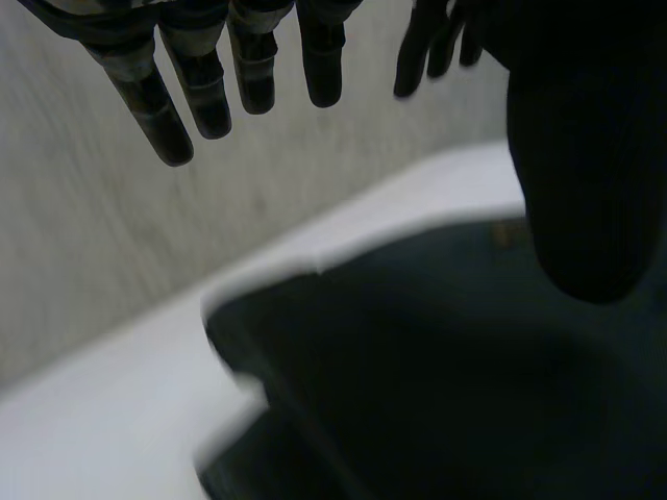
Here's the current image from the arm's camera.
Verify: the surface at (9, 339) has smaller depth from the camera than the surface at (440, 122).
Yes
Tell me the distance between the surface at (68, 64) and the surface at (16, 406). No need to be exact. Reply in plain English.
43 cm
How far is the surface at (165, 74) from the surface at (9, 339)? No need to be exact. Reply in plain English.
approx 41 cm
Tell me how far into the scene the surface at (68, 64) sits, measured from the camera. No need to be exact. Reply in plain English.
Looks like 53 cm.
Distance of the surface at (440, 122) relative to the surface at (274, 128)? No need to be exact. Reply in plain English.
They're about 43 cm apart.
